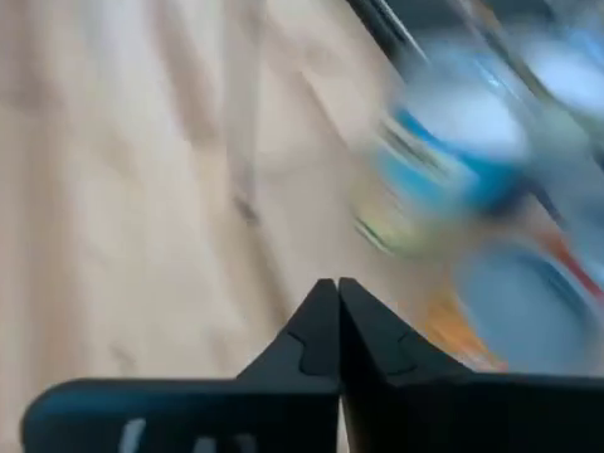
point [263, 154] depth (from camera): 32.2 centimeters
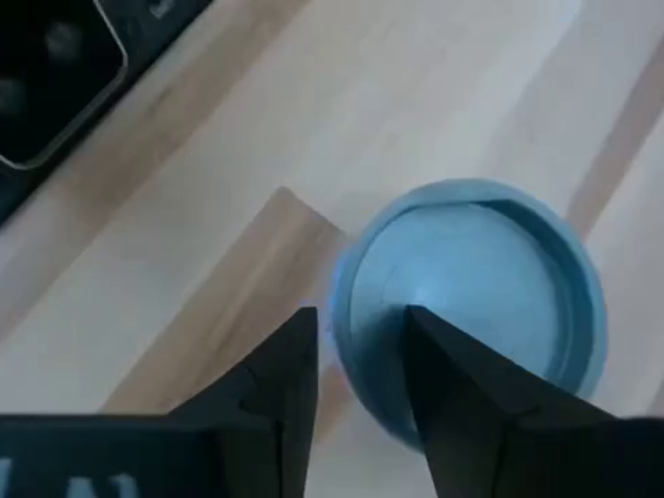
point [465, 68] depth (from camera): 13.2 centimeters
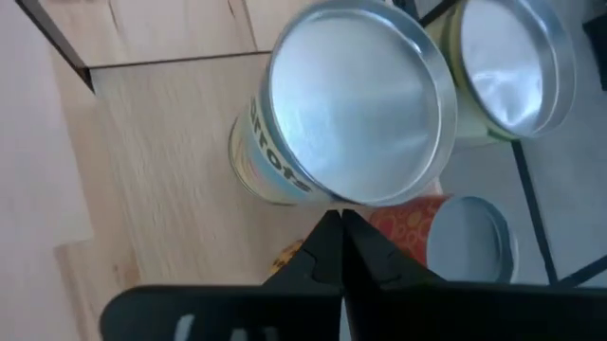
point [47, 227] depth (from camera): 17.5 centimeters
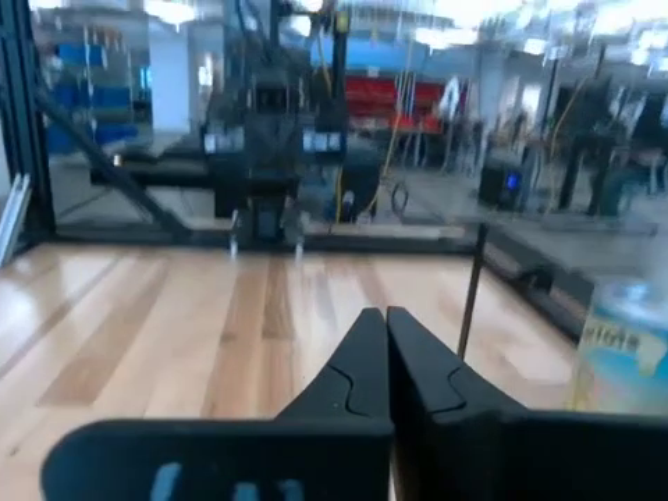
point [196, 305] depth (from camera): 55.6 centimeters
